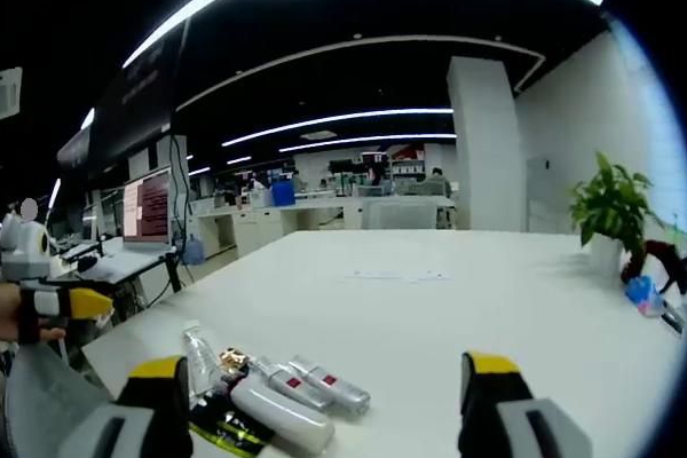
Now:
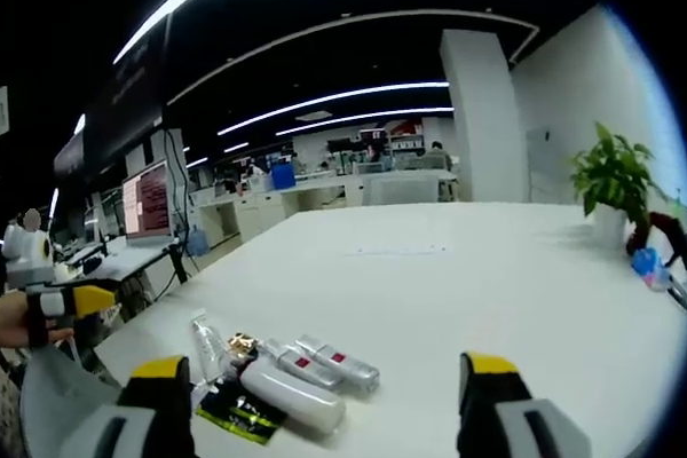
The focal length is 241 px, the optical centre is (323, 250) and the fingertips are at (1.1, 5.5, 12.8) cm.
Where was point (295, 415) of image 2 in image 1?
[284, 433]
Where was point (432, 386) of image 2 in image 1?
[423, 411]
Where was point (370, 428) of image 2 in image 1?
[360, 451]
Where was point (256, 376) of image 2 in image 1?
[246, 392]
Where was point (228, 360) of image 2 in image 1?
[218, 374]
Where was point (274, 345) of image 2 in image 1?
[265, 363]
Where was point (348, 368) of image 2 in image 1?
[339, 390]
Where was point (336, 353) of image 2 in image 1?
[327, 375]
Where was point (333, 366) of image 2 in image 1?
[324, 389]
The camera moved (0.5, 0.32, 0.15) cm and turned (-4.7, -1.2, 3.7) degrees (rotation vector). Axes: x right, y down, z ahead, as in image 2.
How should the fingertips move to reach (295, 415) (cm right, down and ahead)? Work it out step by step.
Same point in image 1: (284, 433)
Lens distortion: too large to triangulate
Depth ≈ 19.8 cm
Right of the camera ≈ -2.8 cm
Down from the camera ≈ 16.4 cm
From the fingertips = (right, down, depth) - fingertips = (-2.8, 16.4, 19.8) - (1.1, 5.5, 12.8) = (-3.9, 10.9, 7.0) cm
Would closing now pinch that exact spot? no
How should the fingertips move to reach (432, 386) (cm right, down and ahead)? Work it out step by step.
Same point in image 1: (423, 411)
Lens distortion: too large to triangulate
Depth ≈ 22.2 cm
Right of the camera ≈ 12.4 cm
Down from the camera ≈ 15.5 cm
From the fingertips = (right, down, depth) - fingertips = (12.4, 15.5, 22.2) - (1.1, 5.5, 12.8) = (11.3, 10.0, 9.4) cm
Would closing now pinch that exact spot? no
